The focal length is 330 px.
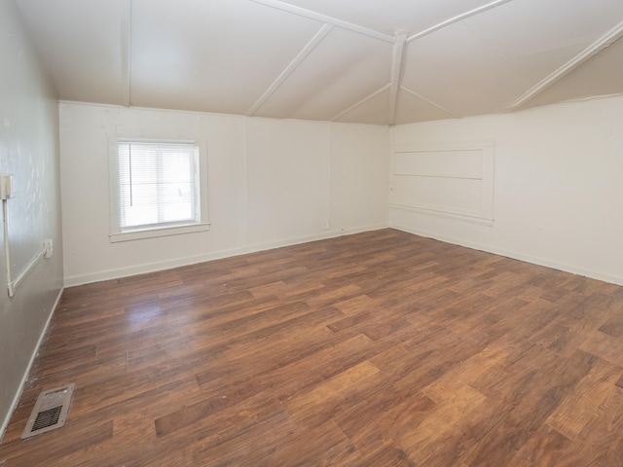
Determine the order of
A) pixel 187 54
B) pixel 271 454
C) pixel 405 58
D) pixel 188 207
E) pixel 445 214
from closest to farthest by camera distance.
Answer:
pixel 271 454, pixel 187 54, pixel 405 58, pixel 188 207, pixel 445 214

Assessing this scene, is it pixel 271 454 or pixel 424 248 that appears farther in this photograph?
pixel 424 248

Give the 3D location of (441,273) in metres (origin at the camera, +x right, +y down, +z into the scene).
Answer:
(1.43, 0.44, 3.66)

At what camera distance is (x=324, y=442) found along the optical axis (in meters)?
1.47

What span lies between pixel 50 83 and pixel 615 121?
524 centimetres

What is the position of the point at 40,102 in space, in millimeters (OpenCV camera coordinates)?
(-1972, -952, 2424)

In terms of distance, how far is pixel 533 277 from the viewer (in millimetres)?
3561

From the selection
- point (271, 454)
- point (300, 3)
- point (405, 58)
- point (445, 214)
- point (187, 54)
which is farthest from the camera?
point (445, 214)

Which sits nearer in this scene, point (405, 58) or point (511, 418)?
point (511, 418)

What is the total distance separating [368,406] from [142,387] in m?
1.23

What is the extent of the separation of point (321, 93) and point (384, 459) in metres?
3.63

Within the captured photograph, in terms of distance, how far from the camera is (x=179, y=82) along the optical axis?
317 cm

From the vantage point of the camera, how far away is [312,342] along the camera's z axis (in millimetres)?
2287

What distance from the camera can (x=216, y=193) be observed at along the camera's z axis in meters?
4.18

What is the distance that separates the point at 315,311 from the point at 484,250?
302cm

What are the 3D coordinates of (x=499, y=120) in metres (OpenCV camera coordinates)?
(2.40, -1.44, 4.25)

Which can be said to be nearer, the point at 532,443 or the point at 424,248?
the point at 532,443

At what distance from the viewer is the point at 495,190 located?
4.39 metres

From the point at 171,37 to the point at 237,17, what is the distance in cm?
53

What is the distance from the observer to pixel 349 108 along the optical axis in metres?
4.59

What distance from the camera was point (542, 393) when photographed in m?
1.78

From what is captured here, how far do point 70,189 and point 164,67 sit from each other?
5.20ft

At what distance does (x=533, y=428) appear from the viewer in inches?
60.9
